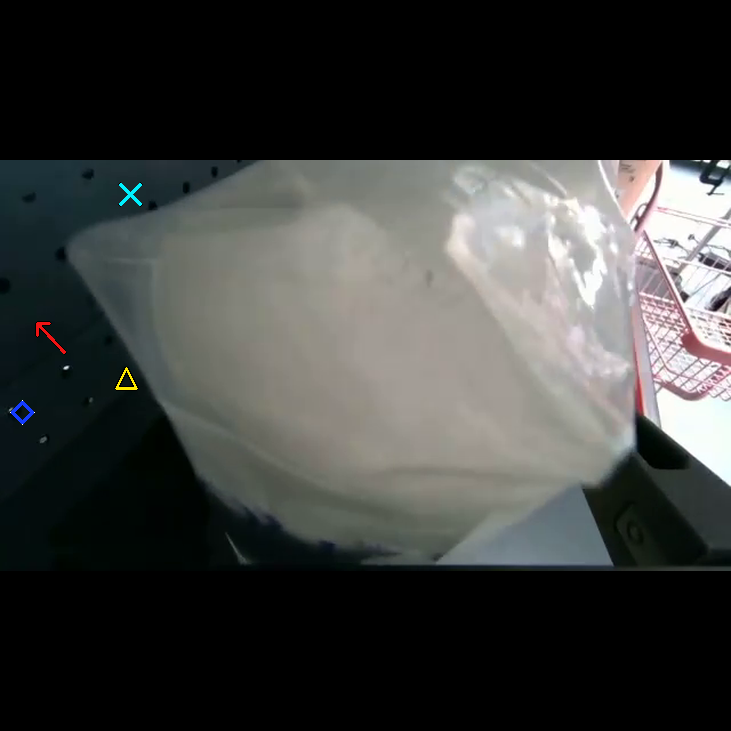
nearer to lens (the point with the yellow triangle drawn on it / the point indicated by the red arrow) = the point indicated by the red arrow
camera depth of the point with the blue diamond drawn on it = 6.3 inches
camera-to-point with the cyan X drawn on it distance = 6.7 inches
